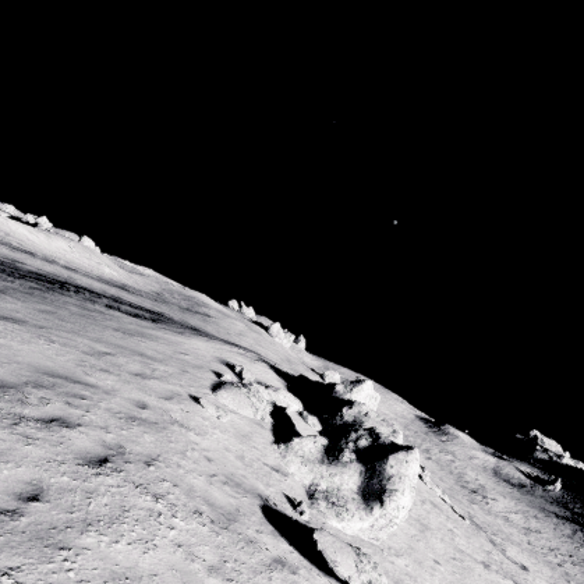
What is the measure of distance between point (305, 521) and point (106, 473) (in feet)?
15.7

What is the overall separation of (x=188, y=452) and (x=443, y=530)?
13.0 metres

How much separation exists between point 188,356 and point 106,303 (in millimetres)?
5915

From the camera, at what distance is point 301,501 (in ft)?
31.6

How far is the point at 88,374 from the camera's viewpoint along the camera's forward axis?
9.54 m

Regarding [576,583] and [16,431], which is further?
[576,583]

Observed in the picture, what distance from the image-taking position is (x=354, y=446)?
40.9 feet

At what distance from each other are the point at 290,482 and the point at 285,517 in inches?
81.9

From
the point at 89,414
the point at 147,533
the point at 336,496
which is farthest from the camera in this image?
the point at 336,496

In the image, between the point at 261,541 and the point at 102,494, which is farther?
the point at 261,541

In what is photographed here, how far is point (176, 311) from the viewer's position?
4212 cm

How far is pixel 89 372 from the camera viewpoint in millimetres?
9660

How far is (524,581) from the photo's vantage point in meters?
19.4

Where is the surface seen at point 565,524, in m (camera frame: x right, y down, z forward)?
(37.99, 32.40, 60.06)

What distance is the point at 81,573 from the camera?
14.4 feet

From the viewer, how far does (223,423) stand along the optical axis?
36.7 ft

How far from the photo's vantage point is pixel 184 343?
17.1 metres

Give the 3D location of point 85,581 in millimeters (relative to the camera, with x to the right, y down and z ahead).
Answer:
(-1924, 2732, 4318)

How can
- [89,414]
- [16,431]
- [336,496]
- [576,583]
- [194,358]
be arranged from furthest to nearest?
[576,583] → [194,358] → [336,496] → [89,414] → [16,431]

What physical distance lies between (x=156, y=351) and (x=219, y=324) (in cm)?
3644

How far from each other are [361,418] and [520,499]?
65322mm

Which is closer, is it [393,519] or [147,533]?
[147,533]

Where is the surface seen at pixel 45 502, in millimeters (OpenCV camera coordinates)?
(-2716, 2341, 5110)
